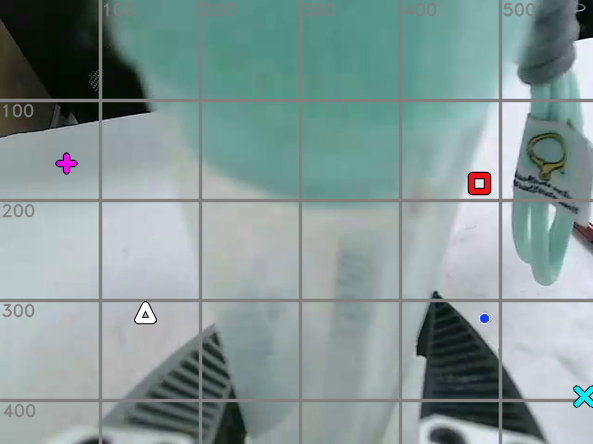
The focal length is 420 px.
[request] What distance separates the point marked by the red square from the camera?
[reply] I'd estimate 0.329 m.
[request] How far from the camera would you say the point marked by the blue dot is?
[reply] The depth is 0.249 m.
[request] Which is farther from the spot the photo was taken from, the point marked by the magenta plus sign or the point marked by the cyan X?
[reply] the point marked by the magenta plus sign
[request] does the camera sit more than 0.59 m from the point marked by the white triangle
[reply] No
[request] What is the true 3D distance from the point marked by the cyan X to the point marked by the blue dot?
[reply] Just about 0.060 m.
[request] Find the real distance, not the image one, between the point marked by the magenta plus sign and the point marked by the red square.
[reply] Roughly 0.344 m.
